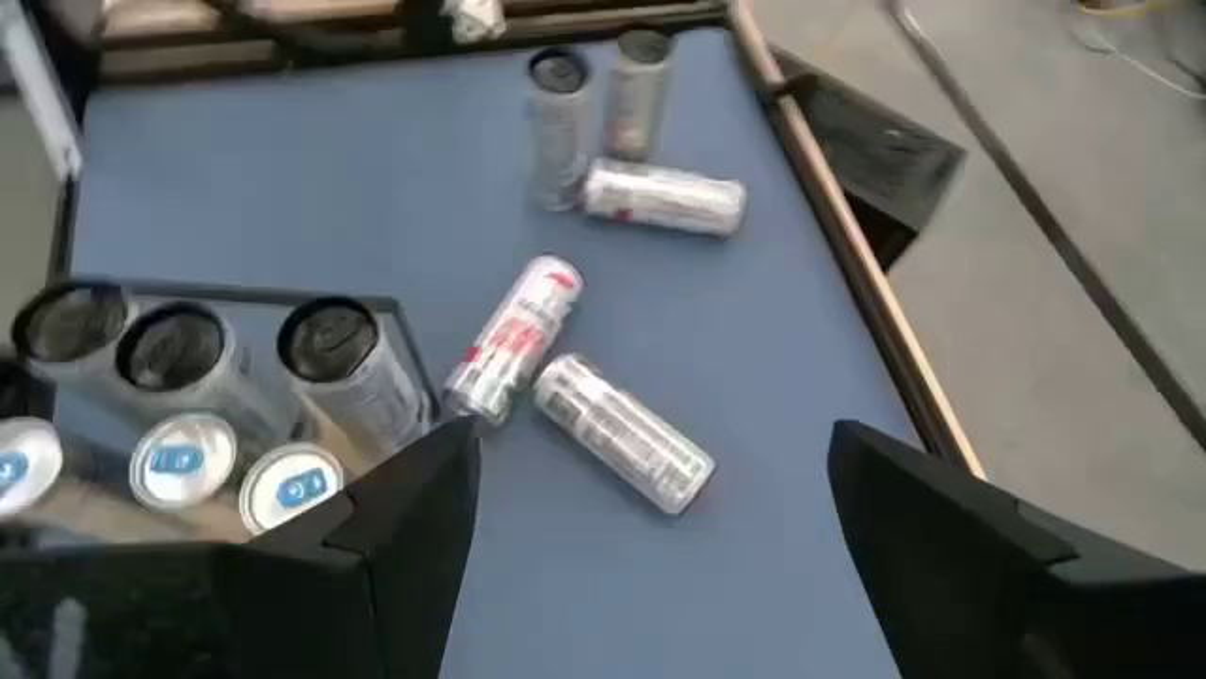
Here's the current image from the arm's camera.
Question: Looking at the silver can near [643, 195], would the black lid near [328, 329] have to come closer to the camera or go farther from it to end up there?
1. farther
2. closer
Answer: 1

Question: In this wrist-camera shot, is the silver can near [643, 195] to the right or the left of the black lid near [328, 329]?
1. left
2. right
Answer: 2

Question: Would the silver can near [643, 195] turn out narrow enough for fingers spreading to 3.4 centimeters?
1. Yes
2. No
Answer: 2

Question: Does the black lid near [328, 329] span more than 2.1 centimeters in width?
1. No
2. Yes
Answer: 2

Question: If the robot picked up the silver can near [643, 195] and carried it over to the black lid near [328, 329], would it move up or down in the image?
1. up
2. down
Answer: 2

